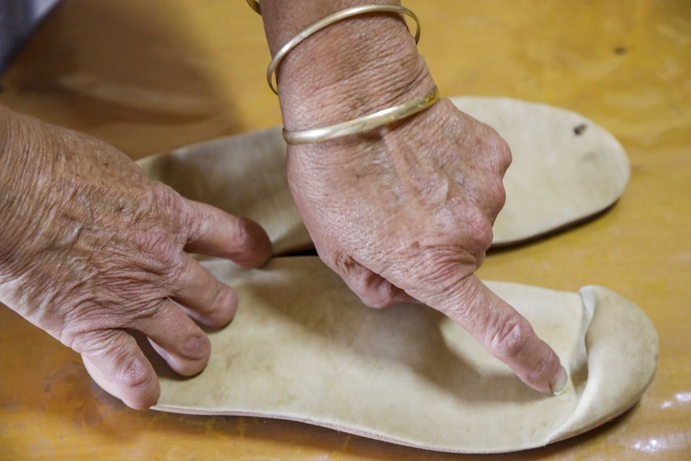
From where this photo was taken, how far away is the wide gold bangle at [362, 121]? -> ~335 millimeters
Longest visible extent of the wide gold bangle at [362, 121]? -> ~63 millimeters
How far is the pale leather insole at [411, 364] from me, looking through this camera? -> ~384 millimeters
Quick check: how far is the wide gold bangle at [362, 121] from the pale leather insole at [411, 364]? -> ~116 millimeters
